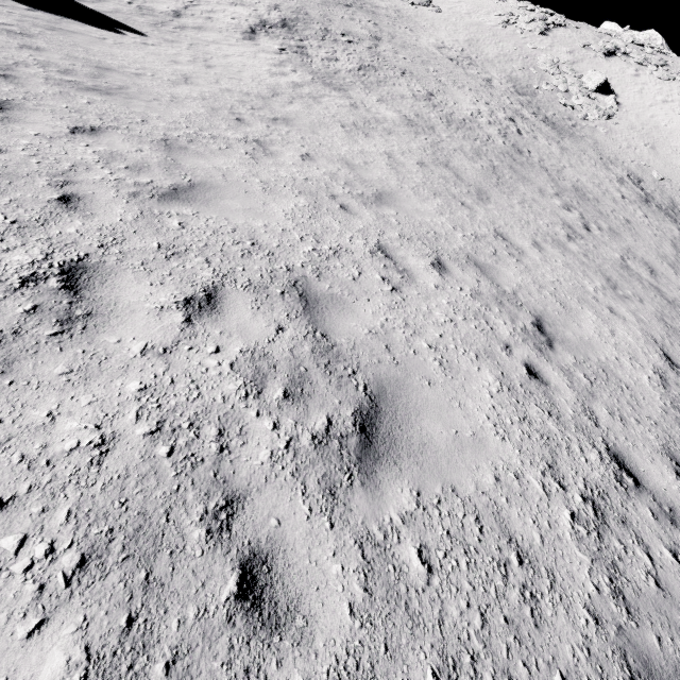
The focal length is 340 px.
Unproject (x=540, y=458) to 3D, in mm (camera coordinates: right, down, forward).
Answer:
(2019, 1194, 3428)

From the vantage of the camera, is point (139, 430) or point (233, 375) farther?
point (233, 375)

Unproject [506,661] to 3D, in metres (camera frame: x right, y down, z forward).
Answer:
(0.99, 1.92, 2.03)

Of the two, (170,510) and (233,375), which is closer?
(170,510)

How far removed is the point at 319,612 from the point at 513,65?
42.9 metres

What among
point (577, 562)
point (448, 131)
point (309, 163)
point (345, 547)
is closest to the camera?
point (345, 547)

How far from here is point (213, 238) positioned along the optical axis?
4.14 metres

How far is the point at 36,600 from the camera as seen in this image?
151 cm

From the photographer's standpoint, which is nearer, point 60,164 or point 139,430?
point 139,430

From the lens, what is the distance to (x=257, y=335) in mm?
3213

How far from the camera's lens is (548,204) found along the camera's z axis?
11398mm

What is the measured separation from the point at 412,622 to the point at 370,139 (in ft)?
37.5

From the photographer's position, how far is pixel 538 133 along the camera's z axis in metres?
19.8

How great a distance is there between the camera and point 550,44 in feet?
115

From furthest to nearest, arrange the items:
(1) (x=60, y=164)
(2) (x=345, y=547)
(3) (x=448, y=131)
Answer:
(3) (x=448, y=131) > (1) (x=60, y=164) > (2) (x=345, y=547)

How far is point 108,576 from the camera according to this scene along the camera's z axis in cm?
165

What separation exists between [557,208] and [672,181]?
22.5 m

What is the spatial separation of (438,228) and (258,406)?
6034 millimetres

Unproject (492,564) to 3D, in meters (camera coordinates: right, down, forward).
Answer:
(1.09, 1.61, 2.44)

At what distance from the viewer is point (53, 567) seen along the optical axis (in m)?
1.60

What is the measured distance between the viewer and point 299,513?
2.19 metres

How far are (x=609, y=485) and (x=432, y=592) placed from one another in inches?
101

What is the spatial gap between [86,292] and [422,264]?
4623mm
